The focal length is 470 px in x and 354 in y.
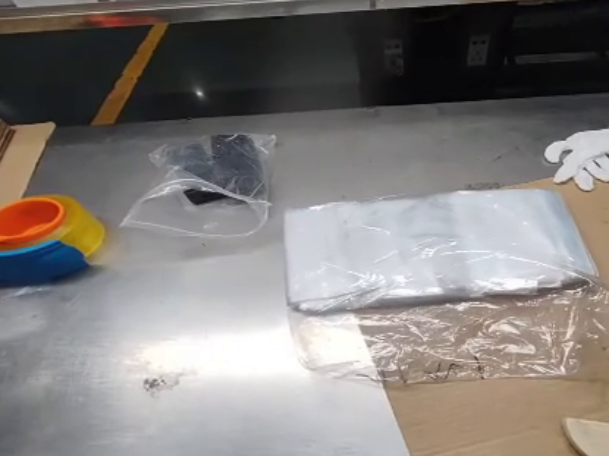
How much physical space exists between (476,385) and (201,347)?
26.2 centimetres

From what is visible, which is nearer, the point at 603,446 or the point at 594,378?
the point at 603,446

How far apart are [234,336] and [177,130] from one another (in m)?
0.439

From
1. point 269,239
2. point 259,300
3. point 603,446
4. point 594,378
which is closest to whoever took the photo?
point 603,446

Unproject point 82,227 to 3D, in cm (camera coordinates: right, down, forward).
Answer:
(-24.8, 0.5, 58.1)

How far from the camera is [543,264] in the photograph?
1.372ft

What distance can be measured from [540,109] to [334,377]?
1.847 ft

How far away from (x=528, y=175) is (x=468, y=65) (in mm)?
464

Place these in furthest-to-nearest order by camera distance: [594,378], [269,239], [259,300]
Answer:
1. [269,239]
2. [259,300]
3. [594,378]

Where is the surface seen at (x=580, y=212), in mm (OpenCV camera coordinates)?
(315, -25, 504)

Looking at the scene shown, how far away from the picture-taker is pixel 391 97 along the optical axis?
3.117ft

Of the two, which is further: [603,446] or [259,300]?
[259,300]

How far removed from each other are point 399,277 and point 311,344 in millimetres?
119

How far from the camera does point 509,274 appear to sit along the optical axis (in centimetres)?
42.3

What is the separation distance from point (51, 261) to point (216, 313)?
20.2 centimetres

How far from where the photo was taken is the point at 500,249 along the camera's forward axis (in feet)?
1.441

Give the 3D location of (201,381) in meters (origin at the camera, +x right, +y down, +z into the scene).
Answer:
(-0.093, 0.187, 0.420)

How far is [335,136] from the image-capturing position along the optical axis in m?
0.677

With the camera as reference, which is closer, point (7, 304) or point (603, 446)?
point (603, 446)

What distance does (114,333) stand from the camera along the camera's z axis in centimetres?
48.4

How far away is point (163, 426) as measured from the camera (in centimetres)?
39.3

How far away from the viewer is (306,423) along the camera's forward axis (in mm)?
372

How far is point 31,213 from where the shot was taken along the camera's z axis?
1.883ft
